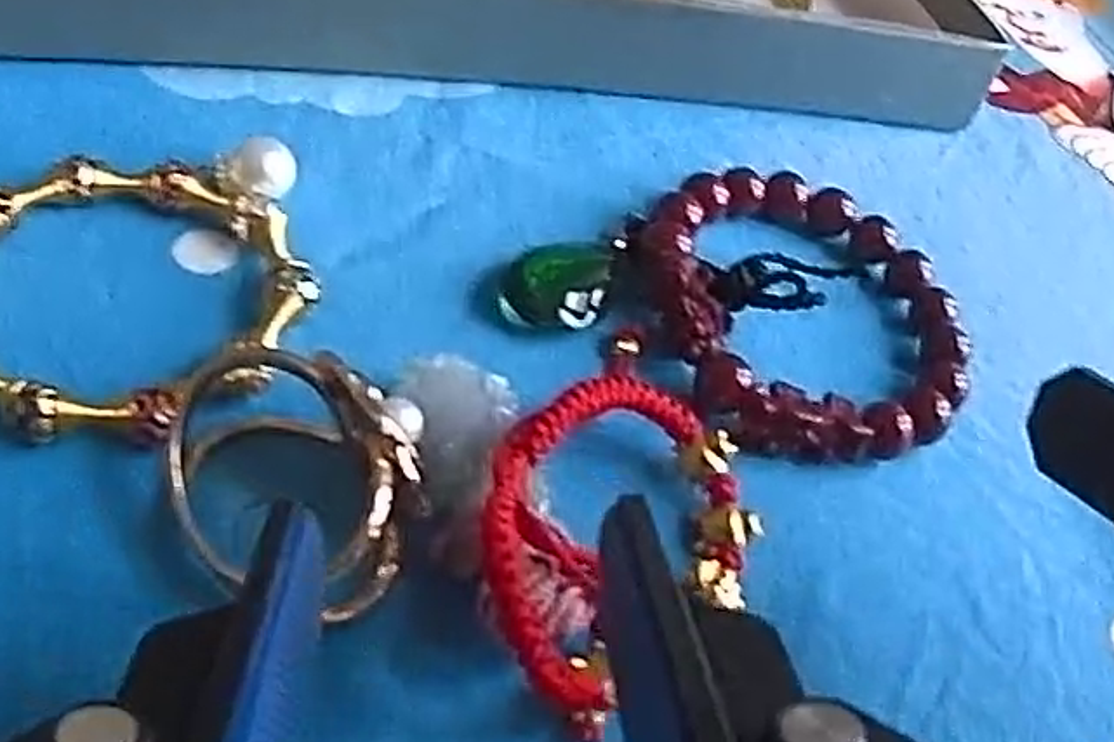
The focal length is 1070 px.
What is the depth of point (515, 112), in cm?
25.9
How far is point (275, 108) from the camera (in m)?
0.241
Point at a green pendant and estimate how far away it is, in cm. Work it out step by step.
Position in the image: (557, 291)
Opposite edges: (494, 287), (610, 287)
Size in pixels = 610 − 494 = 116 px
True size ≈ 2.4 cm
Depth = focal length × true size ÷ size in pixels = 1070 × 2.4 ÷ 116 = 22.1 cm
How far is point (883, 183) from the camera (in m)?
0.274
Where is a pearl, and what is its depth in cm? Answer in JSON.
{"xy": [258, 165], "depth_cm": 21.1}
